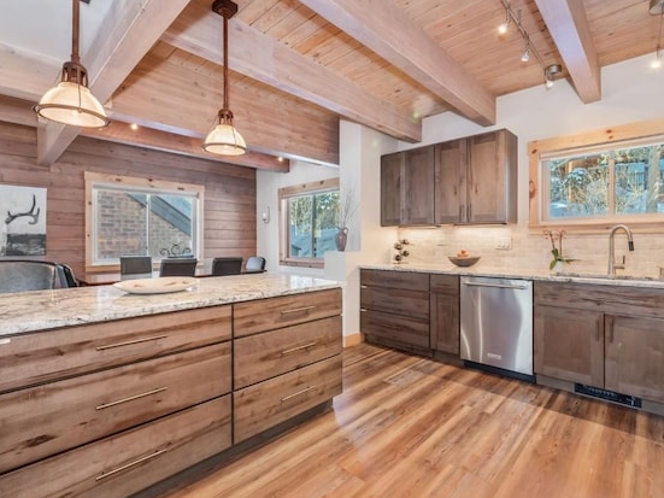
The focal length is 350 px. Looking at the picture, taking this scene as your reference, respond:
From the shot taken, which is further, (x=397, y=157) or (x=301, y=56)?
(x=397, y=157)

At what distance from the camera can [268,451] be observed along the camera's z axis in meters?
1.98

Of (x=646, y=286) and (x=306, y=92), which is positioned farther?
(x=306, y=92)

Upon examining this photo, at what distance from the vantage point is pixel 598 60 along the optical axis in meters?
2.86

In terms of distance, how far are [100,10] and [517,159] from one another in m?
3.57

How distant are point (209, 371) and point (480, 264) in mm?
2985

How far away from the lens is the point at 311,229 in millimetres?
5727

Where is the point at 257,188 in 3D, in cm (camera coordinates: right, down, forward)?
(-139, -114, 664)

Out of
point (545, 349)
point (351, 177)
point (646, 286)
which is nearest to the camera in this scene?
point (646, 286)

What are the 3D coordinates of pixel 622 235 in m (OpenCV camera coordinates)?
(2.47, -0.11, 2.88)

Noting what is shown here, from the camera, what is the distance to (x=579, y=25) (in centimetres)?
212

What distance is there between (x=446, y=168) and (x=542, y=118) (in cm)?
99

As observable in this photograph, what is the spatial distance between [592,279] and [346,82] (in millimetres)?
2625

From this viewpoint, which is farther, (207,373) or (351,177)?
(351,177)

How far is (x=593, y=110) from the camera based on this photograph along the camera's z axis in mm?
3028

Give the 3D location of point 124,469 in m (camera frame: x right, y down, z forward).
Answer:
(-0.85, 0.91, 1.49)

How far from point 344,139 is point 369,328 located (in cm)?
223

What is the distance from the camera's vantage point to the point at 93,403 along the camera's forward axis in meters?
1.41

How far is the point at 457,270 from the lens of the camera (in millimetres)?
3306

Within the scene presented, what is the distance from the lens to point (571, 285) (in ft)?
8.50

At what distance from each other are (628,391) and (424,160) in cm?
264

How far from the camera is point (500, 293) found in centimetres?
294

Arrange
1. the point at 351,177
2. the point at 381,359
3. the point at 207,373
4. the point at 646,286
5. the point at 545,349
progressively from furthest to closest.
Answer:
1. the point at 351,177
2. the point at 381,359
3. the point at 545,349
4. the point at 646,286
5. the point at 207,373
